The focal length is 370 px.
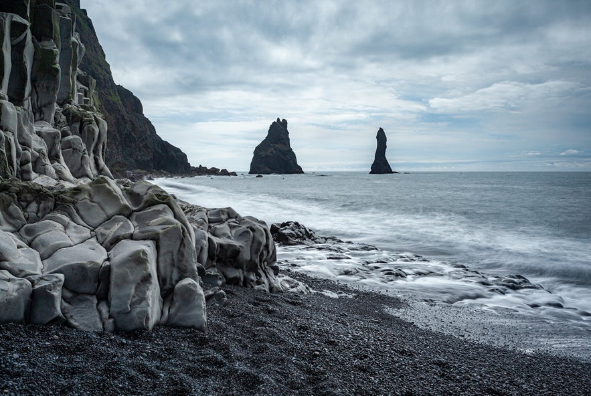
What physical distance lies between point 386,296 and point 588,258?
9850 mm

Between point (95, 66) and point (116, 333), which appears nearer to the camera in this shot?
point (116, 333)

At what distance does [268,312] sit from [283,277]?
2.76 m

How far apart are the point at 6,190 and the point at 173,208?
219cm

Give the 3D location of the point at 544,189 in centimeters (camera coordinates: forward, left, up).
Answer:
(5753, -3863, 130)

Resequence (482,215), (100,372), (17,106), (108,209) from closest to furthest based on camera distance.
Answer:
(100,372) → (108,209) → (17,106) → (482,215)

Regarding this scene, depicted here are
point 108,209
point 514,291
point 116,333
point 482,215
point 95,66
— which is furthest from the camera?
point 95,66

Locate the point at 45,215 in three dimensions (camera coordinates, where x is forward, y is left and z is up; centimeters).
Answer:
(521, 351, -24)

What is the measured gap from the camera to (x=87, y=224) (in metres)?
5.30

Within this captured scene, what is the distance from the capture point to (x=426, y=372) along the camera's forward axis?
446cm

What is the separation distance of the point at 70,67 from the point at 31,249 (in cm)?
2070

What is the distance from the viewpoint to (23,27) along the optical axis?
13.7 meters

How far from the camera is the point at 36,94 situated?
15.4 meters

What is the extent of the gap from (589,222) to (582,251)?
1083 cm

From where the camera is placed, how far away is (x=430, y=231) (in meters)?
19.0

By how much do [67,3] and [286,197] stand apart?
4095cm

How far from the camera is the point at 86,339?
11.8 feet

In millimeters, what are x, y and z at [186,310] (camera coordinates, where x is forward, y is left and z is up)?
(4609, 1356, -1393)

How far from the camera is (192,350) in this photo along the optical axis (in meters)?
3.99

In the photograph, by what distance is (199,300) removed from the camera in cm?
475

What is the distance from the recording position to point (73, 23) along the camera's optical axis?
23703 mm

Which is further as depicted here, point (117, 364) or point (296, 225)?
point (296, 225)

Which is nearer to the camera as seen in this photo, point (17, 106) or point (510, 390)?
point (510, 390)
